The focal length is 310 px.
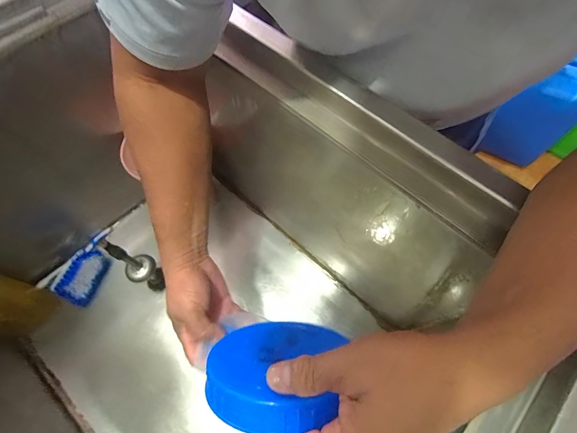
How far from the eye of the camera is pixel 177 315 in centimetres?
33.5

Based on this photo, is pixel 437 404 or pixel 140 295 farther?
pixel 140 295

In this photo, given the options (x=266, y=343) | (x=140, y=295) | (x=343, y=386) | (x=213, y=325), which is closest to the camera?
(x=343, y=386)

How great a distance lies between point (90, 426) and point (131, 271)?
0.275 meters

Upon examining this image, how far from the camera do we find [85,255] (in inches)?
24.58

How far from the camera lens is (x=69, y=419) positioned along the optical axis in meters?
0.535

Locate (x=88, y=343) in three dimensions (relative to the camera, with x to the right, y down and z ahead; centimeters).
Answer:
(-38.9, 24.8, 60.2)

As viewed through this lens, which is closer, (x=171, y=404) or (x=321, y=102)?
(x=321, y=102)

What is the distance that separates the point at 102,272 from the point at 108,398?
24.0cm

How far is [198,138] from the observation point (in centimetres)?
35.7

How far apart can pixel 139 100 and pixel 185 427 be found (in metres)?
0.542

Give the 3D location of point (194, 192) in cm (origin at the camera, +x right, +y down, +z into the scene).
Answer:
(-10.8, -2.7, 36.1)

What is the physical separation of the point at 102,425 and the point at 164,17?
639mm

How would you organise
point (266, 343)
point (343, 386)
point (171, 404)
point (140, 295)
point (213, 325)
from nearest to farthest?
1. point (343, 386)
2. point (266, 343)
3. point (213, 325)
4. point (171, 404)
5. point (140, 295)

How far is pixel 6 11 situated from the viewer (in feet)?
1.277

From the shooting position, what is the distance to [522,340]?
159 mm

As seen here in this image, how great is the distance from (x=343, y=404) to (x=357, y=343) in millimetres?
35

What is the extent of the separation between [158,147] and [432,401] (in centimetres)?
32.4

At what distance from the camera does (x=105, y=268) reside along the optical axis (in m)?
0.648

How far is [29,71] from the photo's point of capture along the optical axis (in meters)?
0.443

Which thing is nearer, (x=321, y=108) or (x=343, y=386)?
(x=343, y=386)

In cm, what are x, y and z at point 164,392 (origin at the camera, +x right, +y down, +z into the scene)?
(-23.3, 33.0, 57.4)

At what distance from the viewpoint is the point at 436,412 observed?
155 millimetres
